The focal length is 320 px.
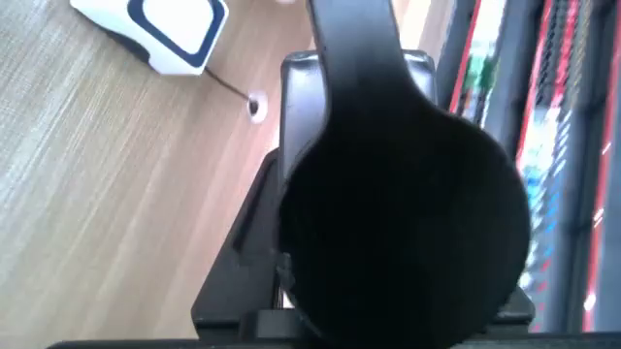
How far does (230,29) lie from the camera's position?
46.5cm

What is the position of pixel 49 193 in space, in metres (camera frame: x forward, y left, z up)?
(0.302, 0.254, -0.021)

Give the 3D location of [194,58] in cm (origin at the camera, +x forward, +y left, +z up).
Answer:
(34.0, 12.6, 12.3)

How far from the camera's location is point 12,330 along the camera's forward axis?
29.8 cm

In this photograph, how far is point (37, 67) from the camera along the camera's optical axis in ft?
0.91

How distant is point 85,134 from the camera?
321mm

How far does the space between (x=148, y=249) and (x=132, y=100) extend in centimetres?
19.5

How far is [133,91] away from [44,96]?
87 millimetres

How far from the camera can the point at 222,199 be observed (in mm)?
524

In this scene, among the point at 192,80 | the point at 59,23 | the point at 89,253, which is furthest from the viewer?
the point at 192,80

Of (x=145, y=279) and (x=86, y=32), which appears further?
(x=145, y=279)

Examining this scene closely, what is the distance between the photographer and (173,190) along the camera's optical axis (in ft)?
1.42

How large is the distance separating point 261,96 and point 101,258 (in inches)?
13.55

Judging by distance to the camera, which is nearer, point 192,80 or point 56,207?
point 56,207

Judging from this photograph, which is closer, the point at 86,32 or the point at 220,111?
the point at 86,32

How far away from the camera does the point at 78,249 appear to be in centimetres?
33.6

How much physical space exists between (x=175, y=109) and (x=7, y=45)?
17.1cm

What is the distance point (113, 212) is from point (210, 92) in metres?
0.21

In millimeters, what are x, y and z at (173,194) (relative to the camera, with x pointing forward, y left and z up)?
(435, 190, -31)

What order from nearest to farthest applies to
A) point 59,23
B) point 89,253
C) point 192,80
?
point 59,23
point 89,253
point 192,80

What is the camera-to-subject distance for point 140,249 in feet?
1.33

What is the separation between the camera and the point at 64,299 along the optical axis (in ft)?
1.09

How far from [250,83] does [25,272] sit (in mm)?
381
